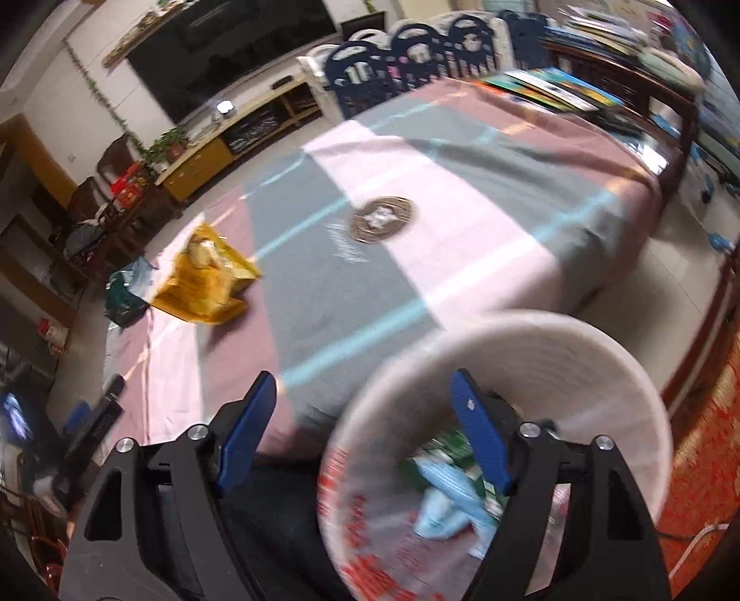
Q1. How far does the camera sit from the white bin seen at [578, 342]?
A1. 18.0 cm.

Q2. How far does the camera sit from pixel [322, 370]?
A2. 25.5 cm.

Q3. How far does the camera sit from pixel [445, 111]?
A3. 44.1 cm.

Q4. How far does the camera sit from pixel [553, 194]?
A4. 25.8 cm.

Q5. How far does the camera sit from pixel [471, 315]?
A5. 23.1 cm.

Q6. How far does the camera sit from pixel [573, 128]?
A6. 28.2 cm.

